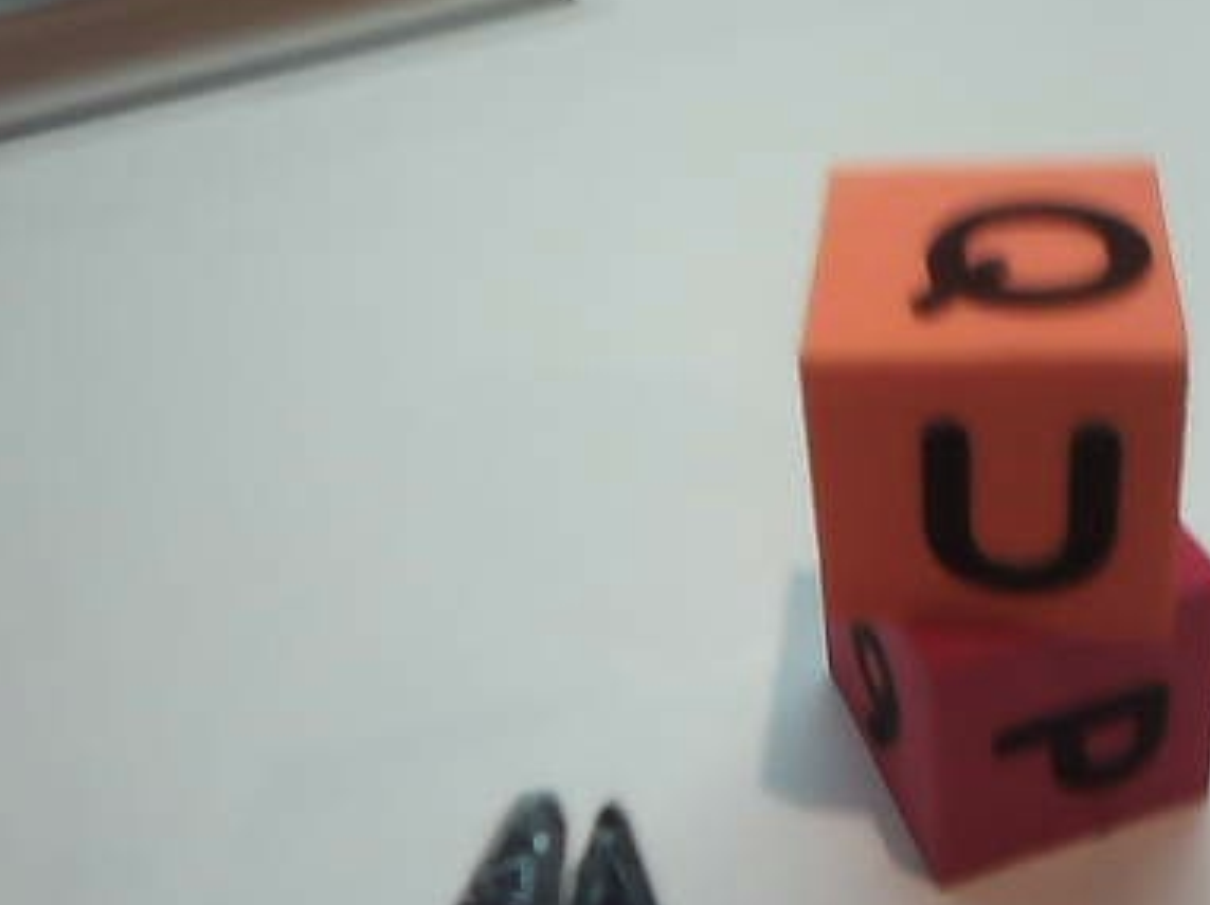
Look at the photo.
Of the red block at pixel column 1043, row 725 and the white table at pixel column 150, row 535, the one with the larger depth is the white table.
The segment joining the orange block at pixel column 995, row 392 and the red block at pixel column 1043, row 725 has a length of 6.5 centimetres.
